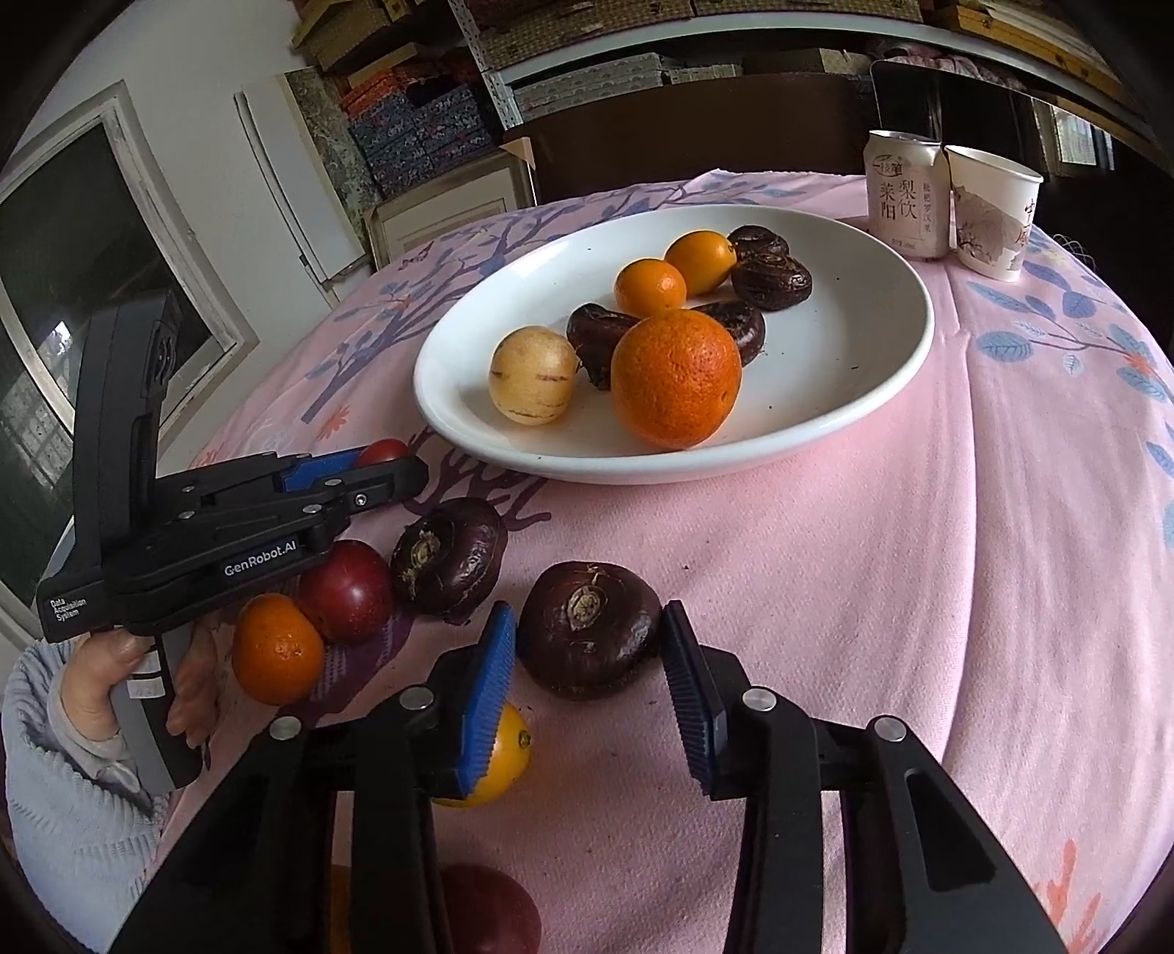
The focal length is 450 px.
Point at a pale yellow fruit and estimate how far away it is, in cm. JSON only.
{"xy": [533, 376], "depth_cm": 16.5}
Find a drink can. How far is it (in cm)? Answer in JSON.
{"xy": [906, 194], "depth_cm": 18.8}
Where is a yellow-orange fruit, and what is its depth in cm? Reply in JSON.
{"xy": [506, 756], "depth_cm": 9.8}
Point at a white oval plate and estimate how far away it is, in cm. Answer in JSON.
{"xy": [844, 367], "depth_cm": 16.3}
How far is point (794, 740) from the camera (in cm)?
6.2
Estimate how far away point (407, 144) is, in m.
1.05
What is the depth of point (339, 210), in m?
1.12
